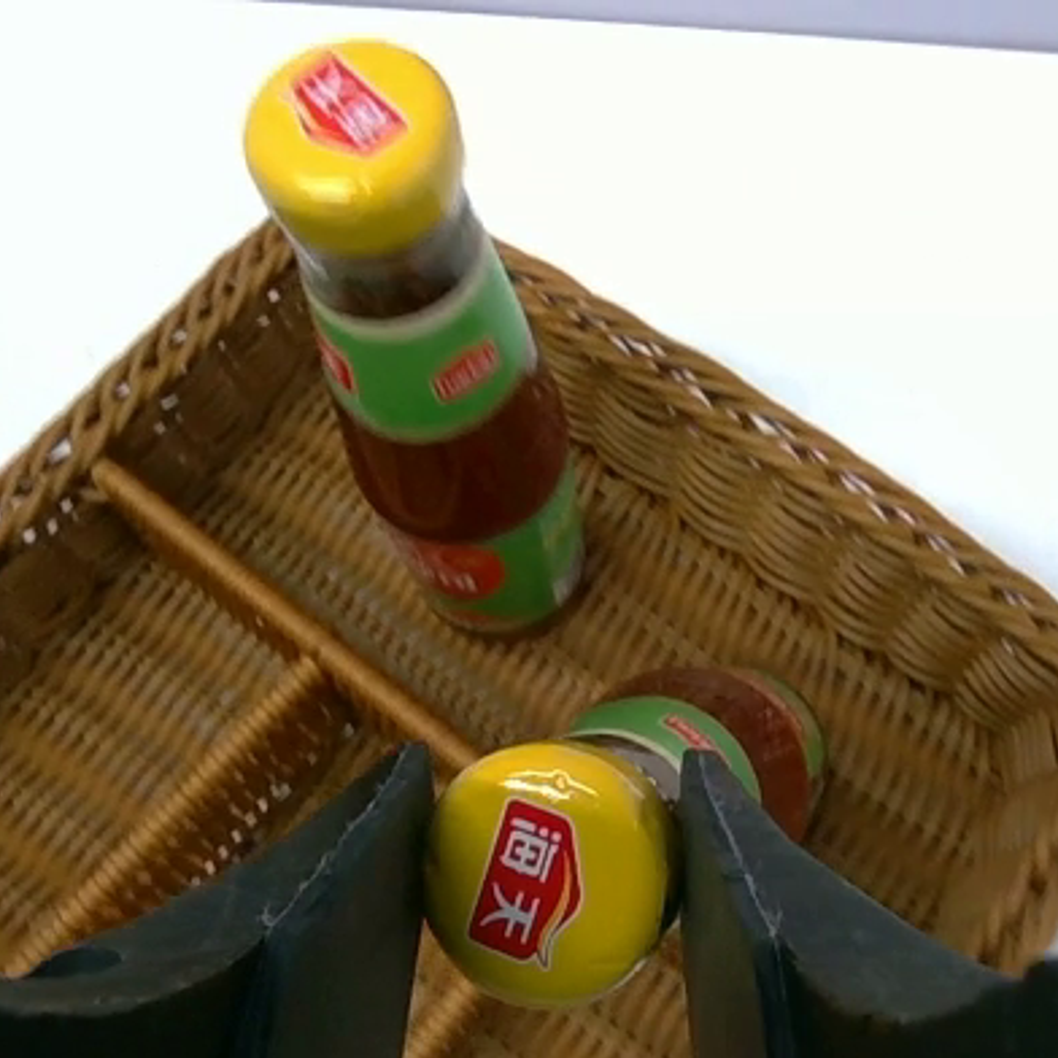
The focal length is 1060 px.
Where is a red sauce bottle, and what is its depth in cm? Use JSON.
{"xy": [441, 379], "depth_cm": 19.9}
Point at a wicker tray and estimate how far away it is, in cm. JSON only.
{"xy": [152, 646], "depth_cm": 33.0}
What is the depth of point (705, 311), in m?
0.378
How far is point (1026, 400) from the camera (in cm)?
36.6
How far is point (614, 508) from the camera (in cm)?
34.7
